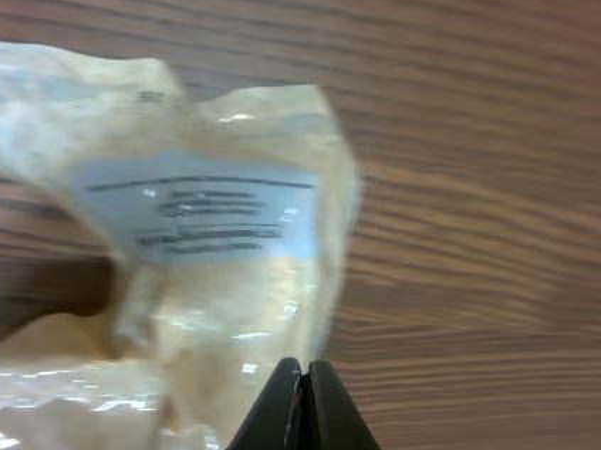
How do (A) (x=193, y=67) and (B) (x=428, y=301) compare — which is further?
(B) (x=428, y=301)

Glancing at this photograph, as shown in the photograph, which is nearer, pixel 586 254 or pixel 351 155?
pixel 351 155

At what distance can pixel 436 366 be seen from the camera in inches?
8.99

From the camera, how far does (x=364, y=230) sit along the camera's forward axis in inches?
8.32

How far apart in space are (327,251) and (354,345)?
1.82 inches

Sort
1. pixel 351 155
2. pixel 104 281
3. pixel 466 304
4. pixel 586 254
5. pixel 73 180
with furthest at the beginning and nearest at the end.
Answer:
1. pixel 586 254
2. pixel 466 304
3. pixel 351 155
4. pixel 104 281
5. pixel 73 180

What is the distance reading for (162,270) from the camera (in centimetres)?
15.3

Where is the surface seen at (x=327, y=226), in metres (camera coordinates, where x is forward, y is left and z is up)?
(0.204, -0.012, -0.001)

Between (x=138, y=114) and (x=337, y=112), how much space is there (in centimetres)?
8.5

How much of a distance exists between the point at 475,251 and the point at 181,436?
159 mm

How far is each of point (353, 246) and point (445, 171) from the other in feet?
0.20

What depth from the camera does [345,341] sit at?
0.21m

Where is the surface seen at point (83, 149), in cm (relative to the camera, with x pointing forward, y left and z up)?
(15.3, 7.3, 2.5)

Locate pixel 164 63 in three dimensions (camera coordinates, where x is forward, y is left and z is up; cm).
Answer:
(17.9, 5.3, 6.4)

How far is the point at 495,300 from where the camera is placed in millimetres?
237

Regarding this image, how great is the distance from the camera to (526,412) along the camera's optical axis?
0.25 metres

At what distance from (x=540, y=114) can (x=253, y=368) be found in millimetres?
197

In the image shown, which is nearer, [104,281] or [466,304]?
[104,281]

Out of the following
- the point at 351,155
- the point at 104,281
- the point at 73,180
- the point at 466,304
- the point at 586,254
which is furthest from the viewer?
the point at 586,254

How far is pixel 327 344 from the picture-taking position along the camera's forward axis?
0.685 feet

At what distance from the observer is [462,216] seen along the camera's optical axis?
22.7 cm

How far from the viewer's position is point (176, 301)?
0.15 meters
